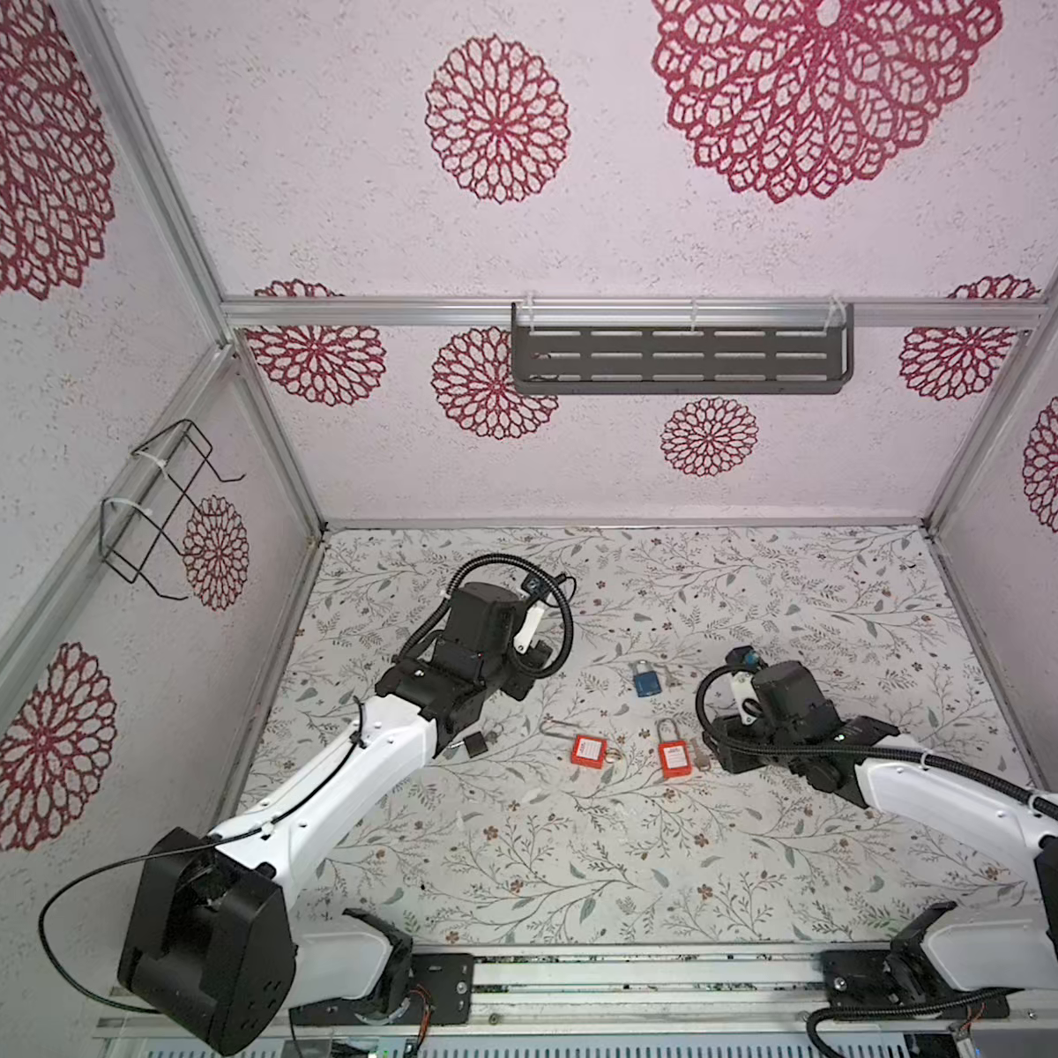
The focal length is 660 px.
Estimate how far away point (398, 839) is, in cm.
86.9
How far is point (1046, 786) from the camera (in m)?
0.973
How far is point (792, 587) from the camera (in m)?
1.151
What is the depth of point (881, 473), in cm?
121.0
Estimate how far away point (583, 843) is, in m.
0.869
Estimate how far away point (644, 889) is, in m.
0.831
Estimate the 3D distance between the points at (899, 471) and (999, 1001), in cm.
82.5
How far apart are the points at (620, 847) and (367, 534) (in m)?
0.739
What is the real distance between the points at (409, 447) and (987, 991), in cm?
111.9
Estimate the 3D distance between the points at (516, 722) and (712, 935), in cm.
38.8
